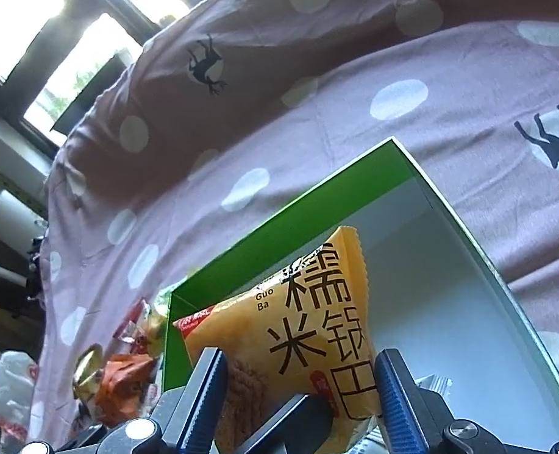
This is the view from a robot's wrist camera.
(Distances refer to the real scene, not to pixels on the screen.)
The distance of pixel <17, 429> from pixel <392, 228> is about 107.9 cm.
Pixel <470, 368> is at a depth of 17.8 cm.
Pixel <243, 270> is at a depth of 28.2 cm.
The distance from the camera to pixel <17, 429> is 73.5 cm.
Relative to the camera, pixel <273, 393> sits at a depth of 11.3 cm.
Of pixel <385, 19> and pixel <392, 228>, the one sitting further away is pixel <385, 19>.
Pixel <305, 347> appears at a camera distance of 11.1 cm.
